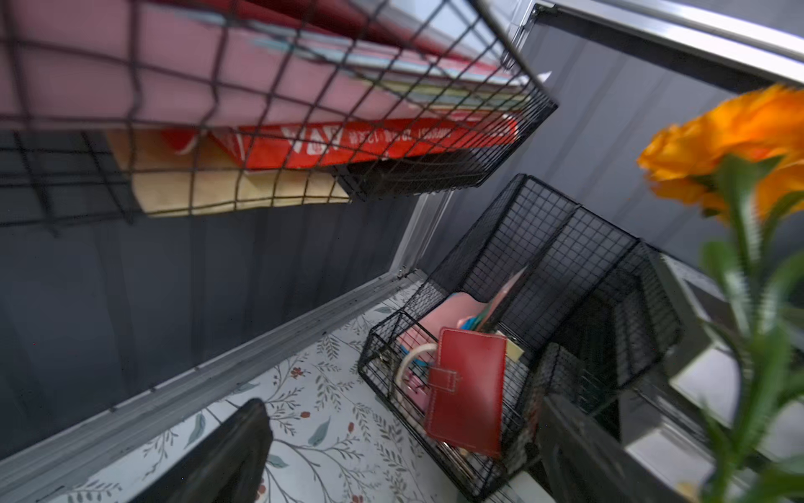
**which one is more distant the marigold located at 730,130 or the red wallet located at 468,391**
The red wallet

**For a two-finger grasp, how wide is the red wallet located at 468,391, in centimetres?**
7.2 cm

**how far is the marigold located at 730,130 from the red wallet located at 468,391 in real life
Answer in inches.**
10.1 in

